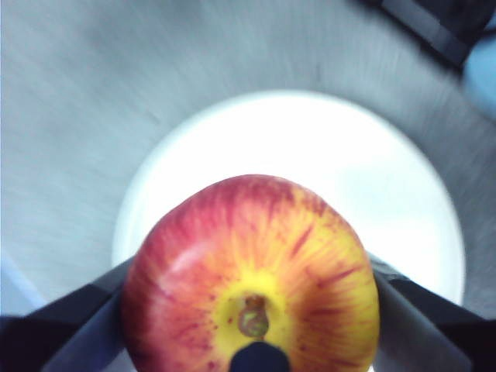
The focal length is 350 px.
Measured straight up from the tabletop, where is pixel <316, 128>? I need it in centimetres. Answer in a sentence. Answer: It's 1.8 centimeters up.
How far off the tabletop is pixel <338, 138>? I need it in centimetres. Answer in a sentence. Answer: It's 1.7 centimeters up.
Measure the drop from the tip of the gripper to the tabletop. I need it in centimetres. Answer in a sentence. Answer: The drop is 10.3 centimeters.
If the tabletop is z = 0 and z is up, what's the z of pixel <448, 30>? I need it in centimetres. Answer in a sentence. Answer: It's 2.0 centimeters up.
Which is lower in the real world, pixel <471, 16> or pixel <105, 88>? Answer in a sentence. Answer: Pixel <105, 88> is lower.
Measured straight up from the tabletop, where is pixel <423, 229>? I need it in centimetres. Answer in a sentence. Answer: It's 2.2 centimeters up.
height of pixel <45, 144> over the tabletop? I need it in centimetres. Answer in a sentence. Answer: Its height is 0.0 centimeters.
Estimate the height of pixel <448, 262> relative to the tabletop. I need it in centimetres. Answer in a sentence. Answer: It's 2.6 centimeters up.
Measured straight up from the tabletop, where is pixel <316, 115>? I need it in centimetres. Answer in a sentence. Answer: It's 2.3 centimeters up.
